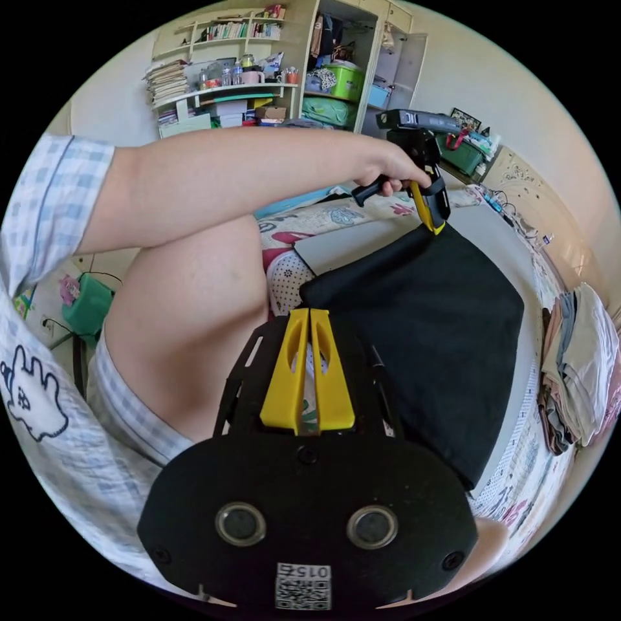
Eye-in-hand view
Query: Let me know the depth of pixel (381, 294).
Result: 15 in.
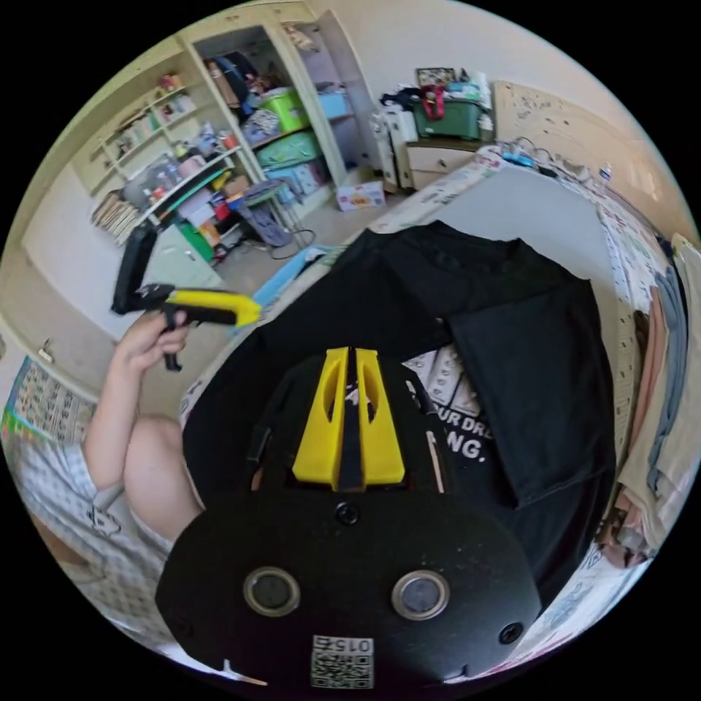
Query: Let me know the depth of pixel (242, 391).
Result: 17 in.
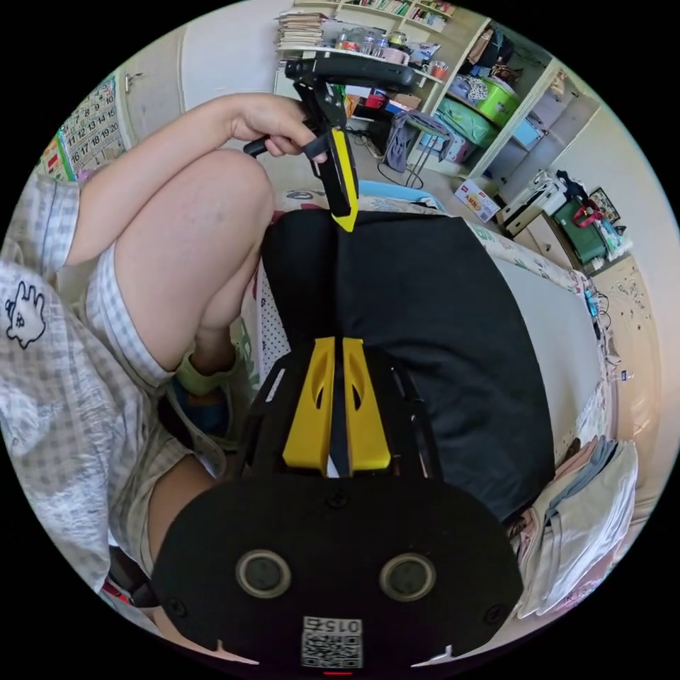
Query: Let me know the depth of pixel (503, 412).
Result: 15 in.
